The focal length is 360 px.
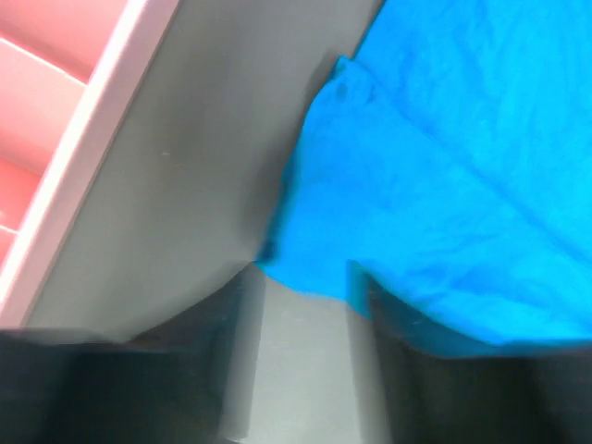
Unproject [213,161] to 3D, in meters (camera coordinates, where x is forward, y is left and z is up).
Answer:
(0.214, 0.052, 0.036)

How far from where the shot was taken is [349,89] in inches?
8.32

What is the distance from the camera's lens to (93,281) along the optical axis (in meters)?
0.215

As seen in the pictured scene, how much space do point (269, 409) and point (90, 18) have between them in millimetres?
269

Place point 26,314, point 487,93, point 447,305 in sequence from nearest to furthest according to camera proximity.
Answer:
point 26,314 → point 487,93 → point 447,305

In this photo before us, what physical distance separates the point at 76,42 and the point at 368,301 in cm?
19.5

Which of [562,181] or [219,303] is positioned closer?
[219,303]

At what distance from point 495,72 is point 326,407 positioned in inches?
10.51

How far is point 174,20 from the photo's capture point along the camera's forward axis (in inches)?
7.56

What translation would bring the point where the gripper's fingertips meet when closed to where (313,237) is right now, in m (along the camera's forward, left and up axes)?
(0.077, -0.007, 0.010)

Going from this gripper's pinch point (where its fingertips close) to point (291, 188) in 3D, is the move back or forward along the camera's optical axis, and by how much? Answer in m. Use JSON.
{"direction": "forward", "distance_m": 0.070}

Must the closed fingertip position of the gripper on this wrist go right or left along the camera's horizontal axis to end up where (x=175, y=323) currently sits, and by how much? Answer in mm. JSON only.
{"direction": "left", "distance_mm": 30}

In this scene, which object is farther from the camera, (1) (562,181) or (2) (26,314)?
(1) (562,181)

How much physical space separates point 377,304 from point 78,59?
195mm

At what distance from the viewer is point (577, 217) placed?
272mm

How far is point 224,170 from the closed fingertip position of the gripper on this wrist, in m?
0.096

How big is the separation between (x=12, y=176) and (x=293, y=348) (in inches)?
7.76

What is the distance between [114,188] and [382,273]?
0.575 feet

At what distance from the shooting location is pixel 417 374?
52 mm

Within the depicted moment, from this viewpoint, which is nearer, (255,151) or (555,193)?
(255,151)

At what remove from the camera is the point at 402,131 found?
22.5cm

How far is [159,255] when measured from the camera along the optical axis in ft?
0.722

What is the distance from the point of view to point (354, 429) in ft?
0.934

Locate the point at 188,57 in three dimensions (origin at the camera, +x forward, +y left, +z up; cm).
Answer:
(19.8, 6.2, 9.1)

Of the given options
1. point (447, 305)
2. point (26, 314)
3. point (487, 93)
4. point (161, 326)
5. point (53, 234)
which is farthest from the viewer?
point (447, 305)

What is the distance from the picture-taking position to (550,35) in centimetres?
24.0

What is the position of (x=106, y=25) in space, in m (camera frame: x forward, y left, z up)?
(0.185, 0.100, 0.102)
